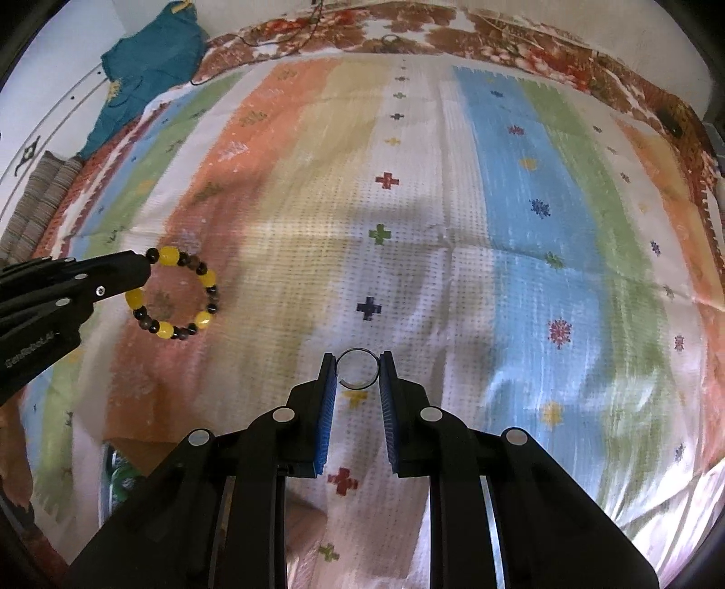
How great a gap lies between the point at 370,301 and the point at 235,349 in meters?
0.104

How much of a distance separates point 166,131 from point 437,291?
1.702ft

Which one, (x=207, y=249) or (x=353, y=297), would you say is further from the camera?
(x=207, y=249)

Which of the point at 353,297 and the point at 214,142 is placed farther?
the point at 214,142

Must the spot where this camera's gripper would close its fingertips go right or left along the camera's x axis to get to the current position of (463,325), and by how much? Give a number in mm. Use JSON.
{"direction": "right", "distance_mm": 65}

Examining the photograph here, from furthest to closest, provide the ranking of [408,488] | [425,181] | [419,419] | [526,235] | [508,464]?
1. [425,181]
2. [526,235]
3. [408,488]
4. [419,419]
5. [508,464]

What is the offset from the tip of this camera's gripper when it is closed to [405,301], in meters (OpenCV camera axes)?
(0.028, -0.033, 0.054)

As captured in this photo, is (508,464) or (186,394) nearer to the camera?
(508,464)

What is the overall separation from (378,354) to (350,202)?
12.4 centimetres

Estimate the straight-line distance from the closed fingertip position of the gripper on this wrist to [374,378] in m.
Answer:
0.041

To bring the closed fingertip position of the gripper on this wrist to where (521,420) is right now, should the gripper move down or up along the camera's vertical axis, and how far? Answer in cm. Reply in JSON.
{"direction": "down", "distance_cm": 4.4}

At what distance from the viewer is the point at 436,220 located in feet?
0.669

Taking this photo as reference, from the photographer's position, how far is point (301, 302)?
0.192m

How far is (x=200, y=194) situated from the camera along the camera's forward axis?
25.3 centimetres

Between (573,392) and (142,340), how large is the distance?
1.157 feet

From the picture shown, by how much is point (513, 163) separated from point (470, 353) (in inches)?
7.85

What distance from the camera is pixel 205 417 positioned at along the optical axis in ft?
0.547

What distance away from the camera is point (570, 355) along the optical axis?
15.7 centimetres

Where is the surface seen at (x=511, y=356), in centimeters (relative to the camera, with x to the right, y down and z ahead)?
(9.9, 4.0, 16.2)

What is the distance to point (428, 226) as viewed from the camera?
0.202 metres

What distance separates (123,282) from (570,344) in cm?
28.3

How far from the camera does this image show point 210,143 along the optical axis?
0.289 meters

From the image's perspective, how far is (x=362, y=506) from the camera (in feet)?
0.445

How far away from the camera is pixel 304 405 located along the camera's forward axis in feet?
0.277

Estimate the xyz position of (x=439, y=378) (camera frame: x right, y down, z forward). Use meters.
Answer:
(0.048, 0.051, 0.163)

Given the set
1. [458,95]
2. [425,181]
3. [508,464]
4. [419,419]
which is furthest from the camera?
[458,95]

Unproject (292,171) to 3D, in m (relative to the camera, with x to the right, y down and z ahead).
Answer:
(-0.067, -0.122, 0.246)
